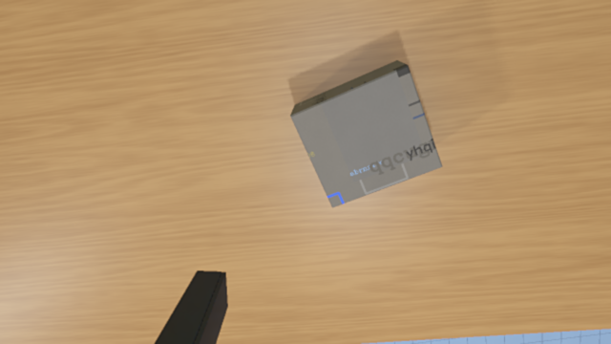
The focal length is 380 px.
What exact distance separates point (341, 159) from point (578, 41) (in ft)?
0.504

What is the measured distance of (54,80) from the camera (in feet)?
0.798

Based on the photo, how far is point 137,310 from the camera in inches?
12.03

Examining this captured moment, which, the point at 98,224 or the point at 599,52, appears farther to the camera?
the point at 98,224

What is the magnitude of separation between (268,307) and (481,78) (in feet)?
0.729

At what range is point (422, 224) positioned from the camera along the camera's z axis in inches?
10.48

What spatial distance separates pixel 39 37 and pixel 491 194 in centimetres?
30.6

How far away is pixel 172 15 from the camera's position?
22.6cm

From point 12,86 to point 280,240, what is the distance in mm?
203

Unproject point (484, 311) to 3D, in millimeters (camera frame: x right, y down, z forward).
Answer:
(137, 107, 290)

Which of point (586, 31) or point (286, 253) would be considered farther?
point (286, 253)

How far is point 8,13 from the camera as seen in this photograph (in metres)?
0.230

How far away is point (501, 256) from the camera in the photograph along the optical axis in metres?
0.272

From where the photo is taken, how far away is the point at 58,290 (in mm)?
302

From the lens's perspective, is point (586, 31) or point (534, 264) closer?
point (586, 31)

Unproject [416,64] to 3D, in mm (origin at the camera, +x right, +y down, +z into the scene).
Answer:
(67, -65, 229)

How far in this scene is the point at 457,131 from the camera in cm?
24.2
